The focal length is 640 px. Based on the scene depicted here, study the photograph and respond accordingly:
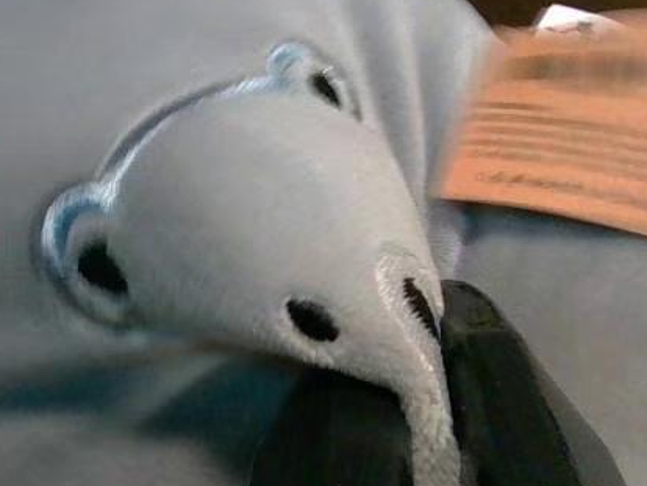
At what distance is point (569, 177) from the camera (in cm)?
11.3

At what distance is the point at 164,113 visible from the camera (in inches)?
3.33

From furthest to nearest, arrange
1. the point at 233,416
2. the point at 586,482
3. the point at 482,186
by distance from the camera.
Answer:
the point at 482,186
the point at 233,416
the point at 586,482

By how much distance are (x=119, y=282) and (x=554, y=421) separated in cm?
5.4

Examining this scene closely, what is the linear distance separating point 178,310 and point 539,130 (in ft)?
0.265

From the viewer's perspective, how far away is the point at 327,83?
0.102m

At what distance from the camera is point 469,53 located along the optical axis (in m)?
0.134

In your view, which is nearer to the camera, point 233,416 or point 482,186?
point 233,416

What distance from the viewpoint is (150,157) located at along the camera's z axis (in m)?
0.080

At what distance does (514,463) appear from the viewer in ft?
0.197

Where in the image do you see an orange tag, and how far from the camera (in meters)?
(602, 132), 0.118 meters

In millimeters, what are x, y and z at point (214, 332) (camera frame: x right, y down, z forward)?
(-12, 10, 73)

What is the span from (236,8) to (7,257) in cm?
5.2

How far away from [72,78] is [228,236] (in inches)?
1.60

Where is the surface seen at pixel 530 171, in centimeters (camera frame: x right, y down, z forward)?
(3.8, -1.3, 11.6)

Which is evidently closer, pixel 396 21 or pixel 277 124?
pixel 277 124

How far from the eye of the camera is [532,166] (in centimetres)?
11.6

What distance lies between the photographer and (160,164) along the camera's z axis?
0.078 metres
